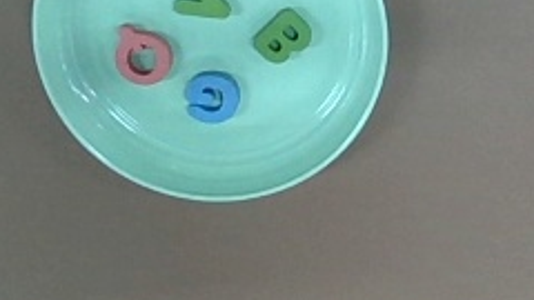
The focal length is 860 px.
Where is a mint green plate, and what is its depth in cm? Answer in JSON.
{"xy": [310, 90], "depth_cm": 51.7}
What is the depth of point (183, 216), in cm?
54.5
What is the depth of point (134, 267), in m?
0.555
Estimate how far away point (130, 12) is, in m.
0.498
